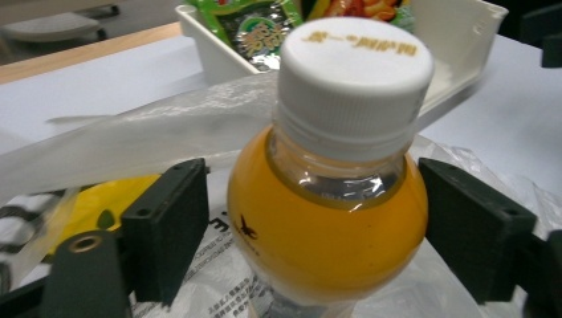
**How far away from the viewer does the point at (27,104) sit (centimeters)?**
approx. 29 cm

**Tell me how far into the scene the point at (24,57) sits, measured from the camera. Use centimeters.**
approx. 143 cm

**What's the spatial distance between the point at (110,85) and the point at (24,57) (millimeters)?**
approx. 1620 mm

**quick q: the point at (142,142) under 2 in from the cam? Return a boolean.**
false

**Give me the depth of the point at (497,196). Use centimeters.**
approx. 7 cm

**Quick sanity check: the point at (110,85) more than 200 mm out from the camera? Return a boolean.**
true

